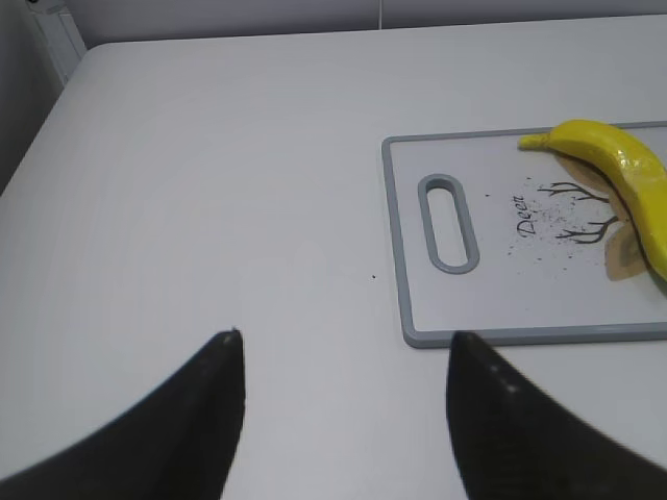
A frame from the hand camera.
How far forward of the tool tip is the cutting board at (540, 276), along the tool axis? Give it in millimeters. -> 256 millimeters
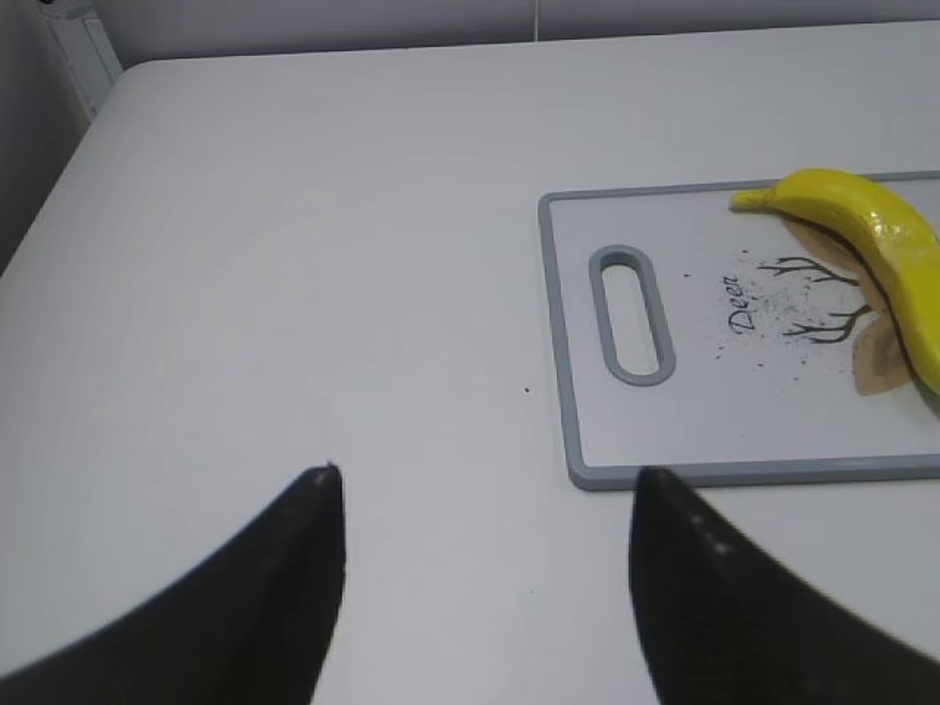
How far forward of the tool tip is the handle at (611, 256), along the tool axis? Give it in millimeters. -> 350 millimeters
